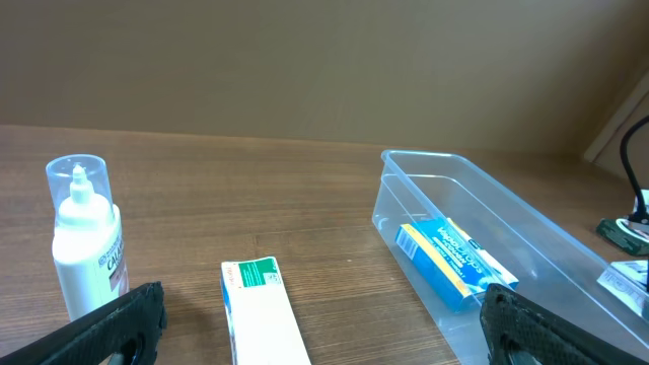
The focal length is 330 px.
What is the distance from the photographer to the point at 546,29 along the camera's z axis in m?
0.66

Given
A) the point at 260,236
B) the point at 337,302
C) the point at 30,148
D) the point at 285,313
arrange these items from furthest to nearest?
the point at 30,148
the point at 260,236
the point at 337,302
the point at 285,313

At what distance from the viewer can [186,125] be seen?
56.4 centimetres

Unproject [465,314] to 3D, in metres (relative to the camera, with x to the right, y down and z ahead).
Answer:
(0.138, 0.129, 0.322)

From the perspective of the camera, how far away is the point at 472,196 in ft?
1.40

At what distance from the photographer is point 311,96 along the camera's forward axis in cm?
60.1

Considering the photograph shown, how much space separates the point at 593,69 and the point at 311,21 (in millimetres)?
684

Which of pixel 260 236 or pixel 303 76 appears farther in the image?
pixel 303 76

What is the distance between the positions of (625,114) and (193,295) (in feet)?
3.48

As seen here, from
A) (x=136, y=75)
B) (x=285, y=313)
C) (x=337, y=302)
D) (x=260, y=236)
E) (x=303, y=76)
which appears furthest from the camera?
(x=303, y=76)

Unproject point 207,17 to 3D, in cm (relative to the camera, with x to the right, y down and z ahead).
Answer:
(-17.5, -24.5, 48.4)

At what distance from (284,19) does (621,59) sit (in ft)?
2.61

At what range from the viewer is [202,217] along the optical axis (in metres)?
0.39

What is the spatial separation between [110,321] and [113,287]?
0.604 ft

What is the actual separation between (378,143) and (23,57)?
1.942 ft

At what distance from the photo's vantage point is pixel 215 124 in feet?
1.90

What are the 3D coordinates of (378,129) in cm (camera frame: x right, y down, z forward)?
(11.0, -11.2, 68.2)

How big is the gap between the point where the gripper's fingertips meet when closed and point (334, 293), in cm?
24.4

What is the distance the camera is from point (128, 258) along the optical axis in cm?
31.6

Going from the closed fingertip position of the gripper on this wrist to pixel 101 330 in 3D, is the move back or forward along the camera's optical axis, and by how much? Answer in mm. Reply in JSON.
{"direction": "back", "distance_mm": 26}

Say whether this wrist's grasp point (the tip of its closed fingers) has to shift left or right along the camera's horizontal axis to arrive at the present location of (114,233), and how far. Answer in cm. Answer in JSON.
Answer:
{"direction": "left", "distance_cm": 13.8}

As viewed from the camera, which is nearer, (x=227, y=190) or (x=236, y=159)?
(x=227, y=190)

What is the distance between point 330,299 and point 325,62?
16.15 inches

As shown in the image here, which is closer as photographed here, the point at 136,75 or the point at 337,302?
the point at 337,302

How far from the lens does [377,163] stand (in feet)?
2.02

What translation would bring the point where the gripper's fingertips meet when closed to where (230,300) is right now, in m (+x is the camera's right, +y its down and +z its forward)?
(-0.075, 0.060, 0.167)

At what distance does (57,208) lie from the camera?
0.19 meters
